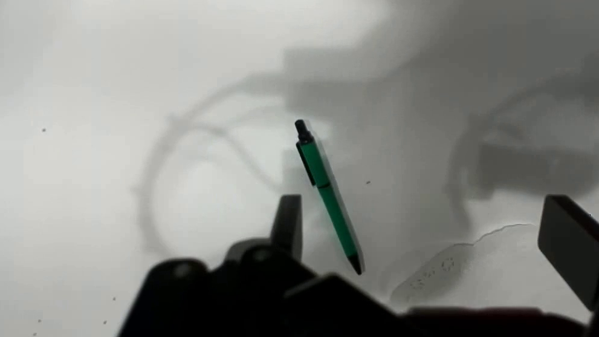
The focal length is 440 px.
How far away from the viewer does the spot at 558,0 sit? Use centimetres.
Approx. 29.8 centimetres
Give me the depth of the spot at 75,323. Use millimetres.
Approx. 411 millimetres
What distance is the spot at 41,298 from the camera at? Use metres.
Approx. 0.403 metres
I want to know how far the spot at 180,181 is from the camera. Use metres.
Approx. 0.359 metres
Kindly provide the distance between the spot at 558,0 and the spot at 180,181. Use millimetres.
Approx. 311 millimetres
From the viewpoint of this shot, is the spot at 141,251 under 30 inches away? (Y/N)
Y
